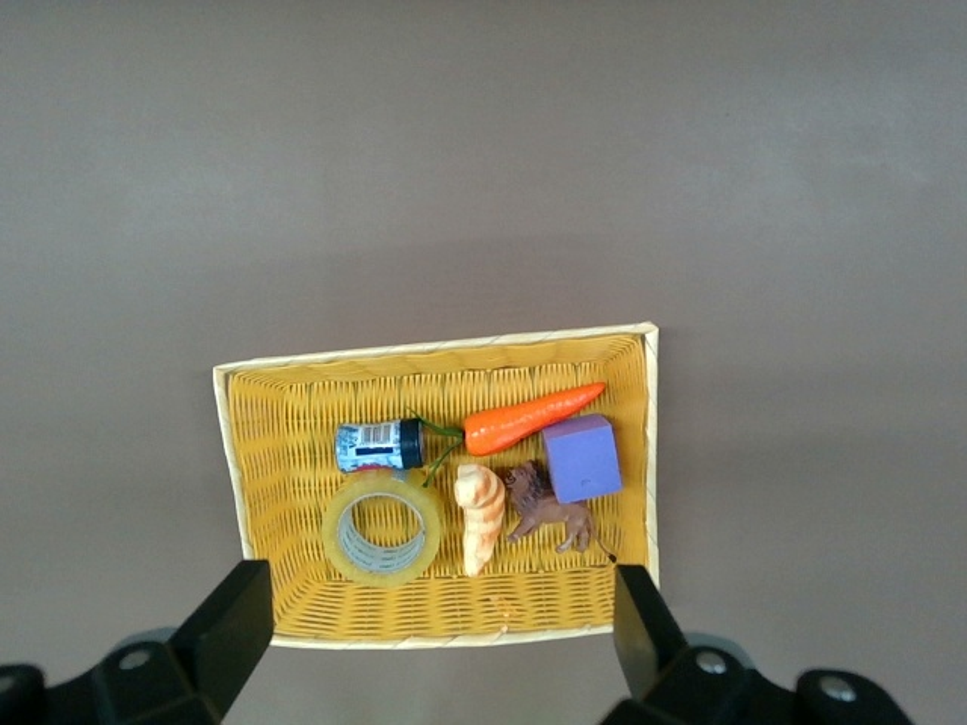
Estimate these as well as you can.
Q: Real dimensions only: which is smaller, the tape roll or the purple cube seen at 579,444?
A: the purple cube
Q: Relative to where the tape roll is in the frame, is the yellow basket seen at 283,407 up or down?
A: up
Q: In the picture, does the path from the tape roll to the carrot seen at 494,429 go down or up?
A: up
Q: Imagine someone sliding the yellow basket seen at 283,407 over to the purple cube seen at 579,444. Right or left, in the image?
A: right
Q: one word, left or right: which side of the yellow basket seen at 283,407 is the carrot on in the picture?
A: right
Q: Which direction, right or left, would a robot push the tape roll to get it to the purple cube seen at 579,444?
A: right
Q: With the purple cube seen at 579,444 as the fixed target, is the tape roll moved down or up in the image?
A: up
